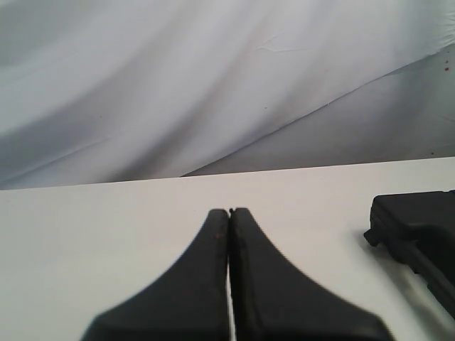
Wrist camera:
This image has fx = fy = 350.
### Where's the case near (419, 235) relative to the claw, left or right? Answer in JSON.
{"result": "right"}

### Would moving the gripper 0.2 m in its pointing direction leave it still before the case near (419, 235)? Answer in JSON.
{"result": true}

